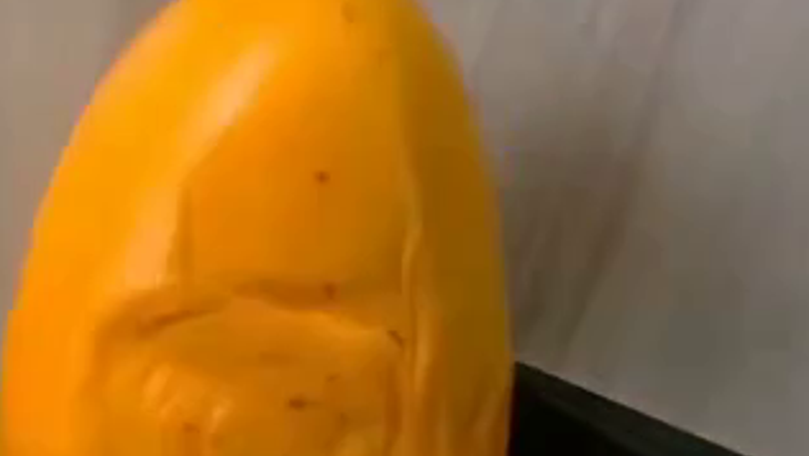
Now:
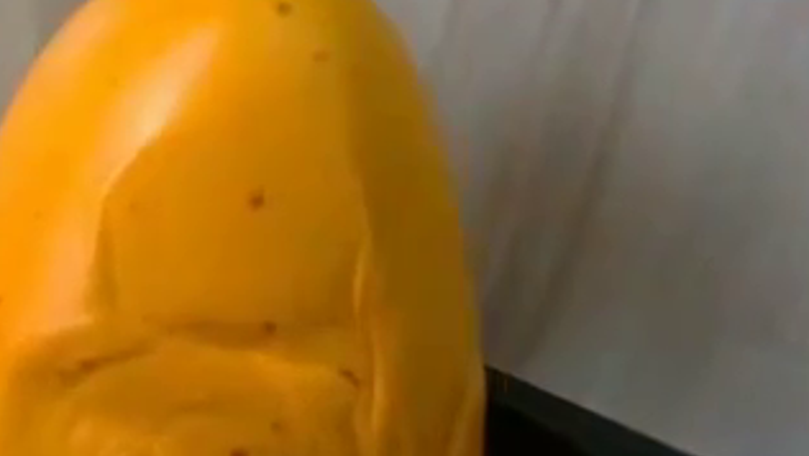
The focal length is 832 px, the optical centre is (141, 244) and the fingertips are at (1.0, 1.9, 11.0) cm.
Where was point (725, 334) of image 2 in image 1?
[746, 335]
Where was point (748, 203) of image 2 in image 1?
[770, 211]
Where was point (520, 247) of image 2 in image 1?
[555, 248]
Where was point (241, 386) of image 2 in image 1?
[302, 342]
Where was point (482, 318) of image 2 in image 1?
[516, 304]
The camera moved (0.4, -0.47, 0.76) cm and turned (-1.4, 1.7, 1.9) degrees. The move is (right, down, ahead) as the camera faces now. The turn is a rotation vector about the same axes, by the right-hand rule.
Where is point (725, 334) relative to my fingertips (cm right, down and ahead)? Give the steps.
In image 1: (746, 335)
Lens distortion: small
With the camera's turn undone = (746, 335) rotated by (1.4, -1.7, -1.9) degrees = (710, 294)
Parallax in y = 294 − 334 = -40 px
Pixels from centre = 294 − 244 = 50 px
Depth = (focal length × move down − pixels from centre × move ahead) ÷ parallax = (832 × (-0.47) − 50 × 0.76) ÷ (-40) = (-391.04 − 38) ÷ (-40) = -429.04 ÷ (-40) = 10.7 cm
Right of the camera = (x − centre x) × depth ÷ focal length = (725 − 141) × 10.7 ÷ 832 = 7.5 cm
Down from the camera = (y − centre y) × depth ÷ focal length = (334 − 244) × 10.7 ÷ 832 = 1.2 cm
From the fingertips = (right, down, depth) − fingertips = (7.5, 1.2, 10.7) − (1.0, 1.9, 11.0) = (6.5, -0.7, -0.3) cm
Between the fingers? no
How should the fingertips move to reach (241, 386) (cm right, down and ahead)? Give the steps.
In image 1: (302, 342)
Lens distortion: small
With the camera's turn undone = (302, 342) rotated by (1.4, -1.7, -1.9) degrees = (279, 316)
Parallax in y = 316 − 386 = -70 px
Pixels from centre = 316 − 244 = 72 px
Depth = (focal length × move down − pixels from centre × move ahead) ÷ parallax = (832 × (-0.47) − 72 × 0.76) ÷ (-70) = (-391.04 − 54.72) ÷ (-70) = -445.76 ÷ (-70) = 6.4 cm
Right of the camera = (x − centre x) × depth ÷ focal length = (241 − 141) × 6.4 ÷ 832 = 0.8 cm
Down from the camera = (y − centre y) × depth ÷ focal length = (386 − 244) × 6.4 ÷ 832 = 1.1 cm
From the fingertips = (right, down, depth) − fingertips = (0.8, 1.1, 6.4) − (1.0, 1.9, 11.0) = (-0.2, -0.8, -4.6) cm
Between the fingers? no
